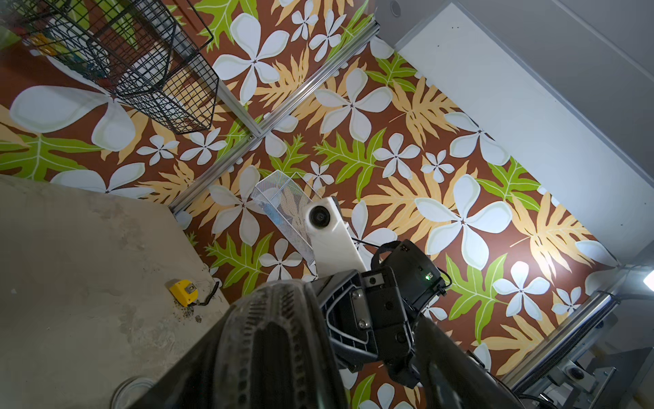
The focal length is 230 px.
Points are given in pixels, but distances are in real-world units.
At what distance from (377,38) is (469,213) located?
2.158 ft

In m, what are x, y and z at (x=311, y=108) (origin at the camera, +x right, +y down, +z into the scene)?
(-0.048, -0.317, 0.827)

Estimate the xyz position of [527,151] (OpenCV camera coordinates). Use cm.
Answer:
(63.0, -14.7, 71.1)

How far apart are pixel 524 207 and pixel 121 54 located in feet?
3.355

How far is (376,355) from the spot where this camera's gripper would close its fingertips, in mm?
100

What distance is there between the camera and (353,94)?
0.812 m

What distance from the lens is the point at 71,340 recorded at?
33.4cm

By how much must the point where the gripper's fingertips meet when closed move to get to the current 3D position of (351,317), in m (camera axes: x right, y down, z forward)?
(0.020, 0.032, 0.080)

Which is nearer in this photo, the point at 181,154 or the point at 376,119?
the point at 181,154

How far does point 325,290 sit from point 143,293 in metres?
0.507

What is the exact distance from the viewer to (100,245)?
471mm

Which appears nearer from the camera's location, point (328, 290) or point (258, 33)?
point (328, 290)

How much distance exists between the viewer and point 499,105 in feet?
2.450

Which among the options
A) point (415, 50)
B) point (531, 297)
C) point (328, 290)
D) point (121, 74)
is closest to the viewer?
point (328, 290)

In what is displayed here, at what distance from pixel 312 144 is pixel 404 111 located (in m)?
0.329

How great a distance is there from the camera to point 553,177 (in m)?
0.693

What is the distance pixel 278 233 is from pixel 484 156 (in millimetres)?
696

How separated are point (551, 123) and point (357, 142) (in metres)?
0.611

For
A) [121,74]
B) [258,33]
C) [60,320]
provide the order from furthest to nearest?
[258,33] > [121,74] > [60,320]

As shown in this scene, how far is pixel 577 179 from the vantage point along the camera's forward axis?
0.690 m

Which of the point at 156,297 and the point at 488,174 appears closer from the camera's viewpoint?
the point at 156,297

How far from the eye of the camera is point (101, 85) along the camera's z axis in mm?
418

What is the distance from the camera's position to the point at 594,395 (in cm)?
53.3

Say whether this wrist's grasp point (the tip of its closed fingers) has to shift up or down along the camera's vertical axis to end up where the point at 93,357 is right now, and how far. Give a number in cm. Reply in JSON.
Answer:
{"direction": "down", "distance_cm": 16.7}

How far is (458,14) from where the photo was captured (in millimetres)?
824

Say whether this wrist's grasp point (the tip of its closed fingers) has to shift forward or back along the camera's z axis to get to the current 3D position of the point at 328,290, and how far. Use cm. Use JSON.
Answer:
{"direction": "forward", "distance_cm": 7.1}

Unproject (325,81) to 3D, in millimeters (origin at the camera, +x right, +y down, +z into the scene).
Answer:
(1, -413, 838)
